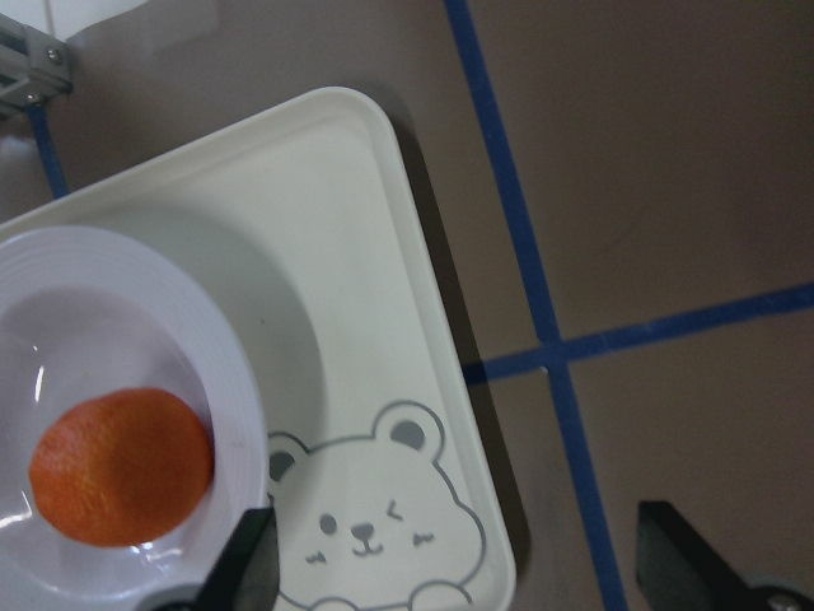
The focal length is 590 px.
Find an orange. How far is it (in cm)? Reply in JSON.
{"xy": [120, 470], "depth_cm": 24.5}
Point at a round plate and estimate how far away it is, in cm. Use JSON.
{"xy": [99, 317], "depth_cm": 30.2}
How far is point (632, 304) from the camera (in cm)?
25.9
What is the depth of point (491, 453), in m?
0.278
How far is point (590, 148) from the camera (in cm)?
26.1
